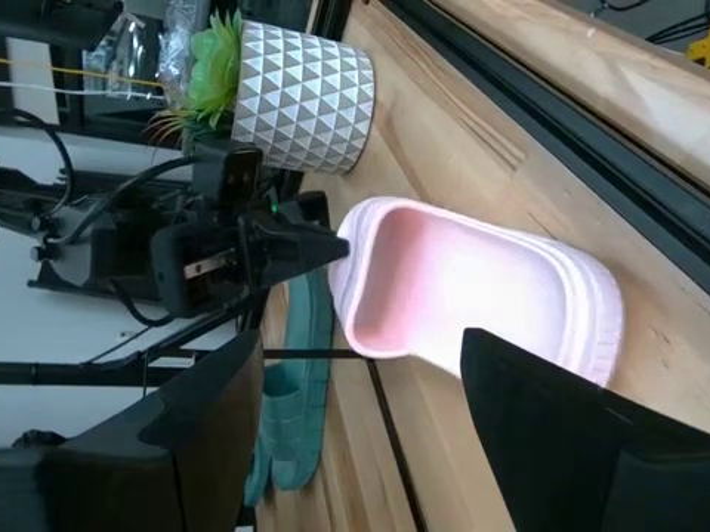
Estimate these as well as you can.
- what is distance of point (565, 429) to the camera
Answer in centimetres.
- 7.0 cm
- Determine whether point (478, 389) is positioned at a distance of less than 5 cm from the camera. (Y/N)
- N
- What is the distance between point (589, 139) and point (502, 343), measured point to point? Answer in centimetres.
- 15.0 cm
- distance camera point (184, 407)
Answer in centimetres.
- 6.6 cm
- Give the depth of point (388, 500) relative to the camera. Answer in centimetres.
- 36.7 cm
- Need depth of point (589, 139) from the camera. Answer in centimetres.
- 21.0 cm
